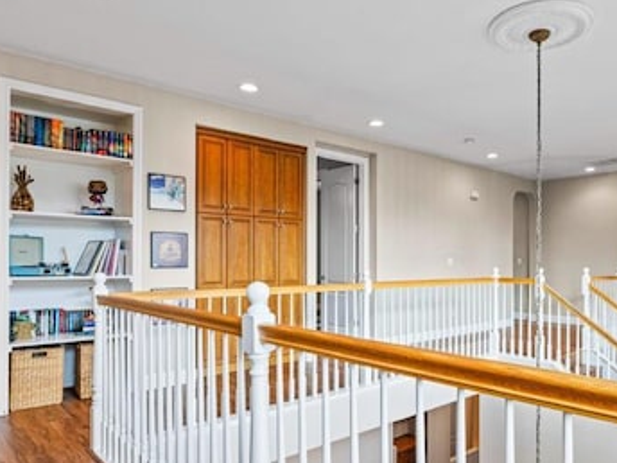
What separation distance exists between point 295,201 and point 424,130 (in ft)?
5.35

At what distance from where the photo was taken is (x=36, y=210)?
4299 millimetres

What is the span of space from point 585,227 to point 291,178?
205 inches

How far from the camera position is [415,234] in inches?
258

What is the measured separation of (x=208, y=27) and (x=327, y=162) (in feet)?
11.4

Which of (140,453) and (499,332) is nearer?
(140,453)

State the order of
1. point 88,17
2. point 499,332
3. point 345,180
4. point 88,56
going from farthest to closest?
point 345,180 → point 499,332 → point 88,56 → point 88,17

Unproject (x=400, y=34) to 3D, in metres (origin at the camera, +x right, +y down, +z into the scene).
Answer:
(0.60, -1.23, 3.19)

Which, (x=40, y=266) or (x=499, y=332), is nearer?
(x=40, y=266)

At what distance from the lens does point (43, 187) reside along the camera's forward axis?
14.5 ft

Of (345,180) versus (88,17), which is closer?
(88,17)

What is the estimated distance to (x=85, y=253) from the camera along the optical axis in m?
4.41

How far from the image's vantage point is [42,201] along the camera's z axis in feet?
14.4

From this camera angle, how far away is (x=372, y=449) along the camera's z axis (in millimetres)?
5585

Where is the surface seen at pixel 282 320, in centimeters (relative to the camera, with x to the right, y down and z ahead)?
(-21, 83, 482)

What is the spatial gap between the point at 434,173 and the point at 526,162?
1421mm

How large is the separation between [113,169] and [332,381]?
255cm

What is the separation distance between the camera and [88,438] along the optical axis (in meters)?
3.32

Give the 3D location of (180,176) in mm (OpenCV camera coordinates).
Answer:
(-1058, -465, 4669)

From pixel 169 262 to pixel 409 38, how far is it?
270cm

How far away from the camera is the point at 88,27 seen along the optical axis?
3.50 metres

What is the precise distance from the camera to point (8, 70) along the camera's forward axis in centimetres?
399

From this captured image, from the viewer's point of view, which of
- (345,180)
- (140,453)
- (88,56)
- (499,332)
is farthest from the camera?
(345,180)
